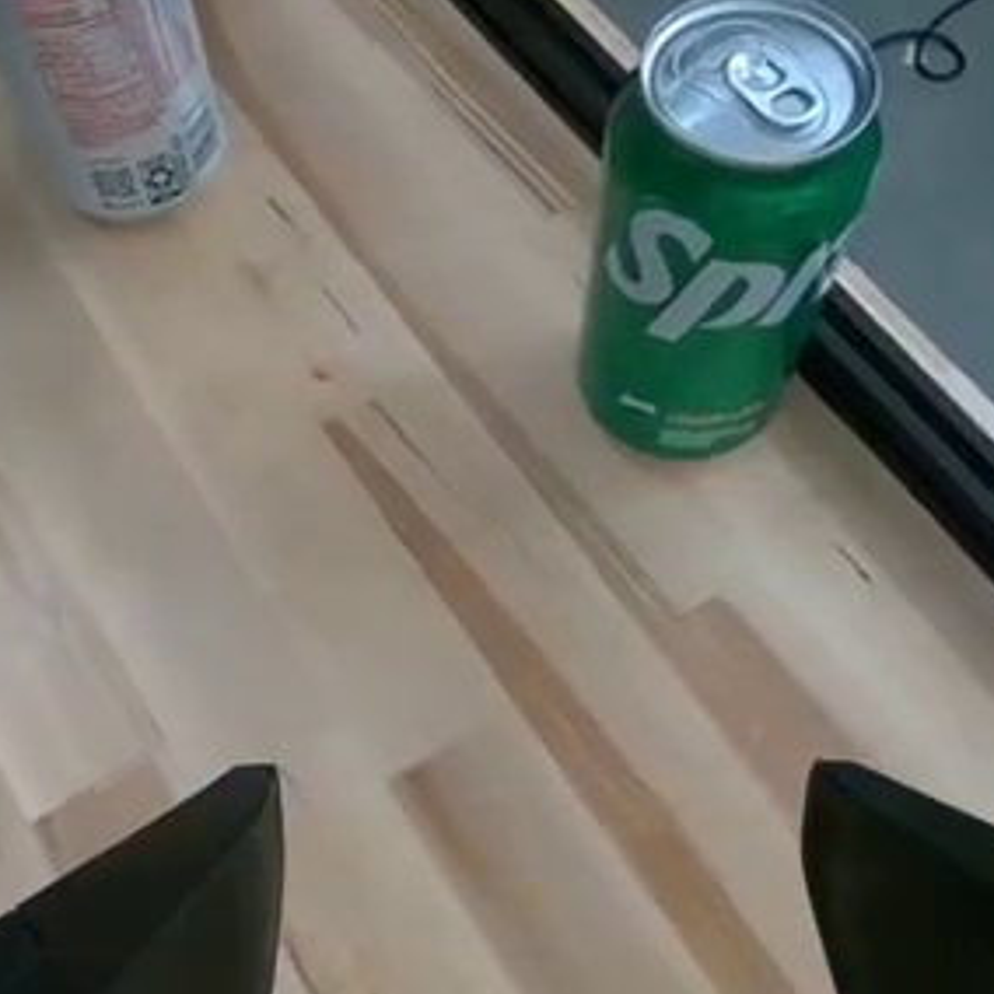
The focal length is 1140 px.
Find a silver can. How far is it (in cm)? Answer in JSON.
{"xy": [99, 43], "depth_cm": 33.0}
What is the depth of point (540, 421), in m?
0.365
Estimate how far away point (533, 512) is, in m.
0.353
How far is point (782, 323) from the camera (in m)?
0.294
